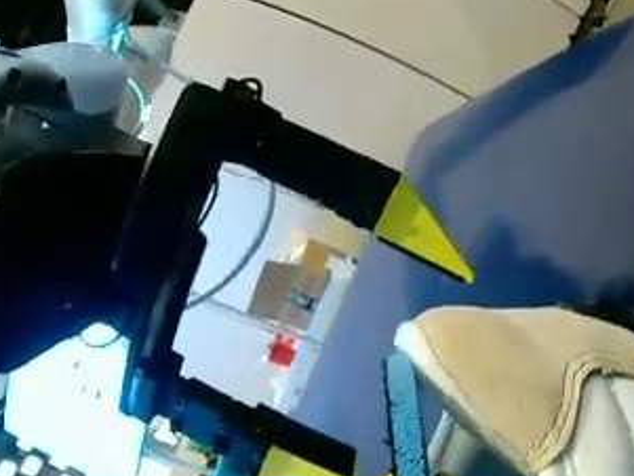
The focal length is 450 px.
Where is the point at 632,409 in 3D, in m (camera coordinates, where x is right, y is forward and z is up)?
(0.060, 0.065, -0.032)

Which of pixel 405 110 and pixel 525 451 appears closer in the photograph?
pixel 525 451

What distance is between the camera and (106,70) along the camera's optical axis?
0.273 m

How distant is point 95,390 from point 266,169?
163.5cm

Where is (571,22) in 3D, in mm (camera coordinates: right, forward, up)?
(1295, 1962, 1263)

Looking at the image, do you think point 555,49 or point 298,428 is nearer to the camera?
point 298,428

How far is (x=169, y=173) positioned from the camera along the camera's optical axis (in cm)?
13.9

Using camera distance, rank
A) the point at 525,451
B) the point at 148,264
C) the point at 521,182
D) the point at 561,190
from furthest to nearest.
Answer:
the point at 521,182 > the point at 561,190 > the point at 148,264 > the point at 525,451

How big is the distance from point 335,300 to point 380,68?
3.659ft

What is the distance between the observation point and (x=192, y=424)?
0.161 m

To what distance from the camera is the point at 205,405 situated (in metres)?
0.162

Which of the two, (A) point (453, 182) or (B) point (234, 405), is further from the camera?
(A) point (453, 182)

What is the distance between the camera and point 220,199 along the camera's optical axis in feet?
7.339

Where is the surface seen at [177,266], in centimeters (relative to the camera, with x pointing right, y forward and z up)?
(-5.1, 15.7, -0.9)

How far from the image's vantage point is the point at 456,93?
6.758 ft

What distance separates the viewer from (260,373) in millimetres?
2509

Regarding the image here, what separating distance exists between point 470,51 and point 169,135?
222.8cm

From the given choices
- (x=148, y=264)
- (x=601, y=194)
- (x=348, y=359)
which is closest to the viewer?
(x=148, y=264)

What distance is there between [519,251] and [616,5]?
2.428m

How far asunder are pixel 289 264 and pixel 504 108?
52.94 inches

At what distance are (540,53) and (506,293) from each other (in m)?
2.233

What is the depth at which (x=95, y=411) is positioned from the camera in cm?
143.8

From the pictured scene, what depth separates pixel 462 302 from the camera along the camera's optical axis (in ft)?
1.200
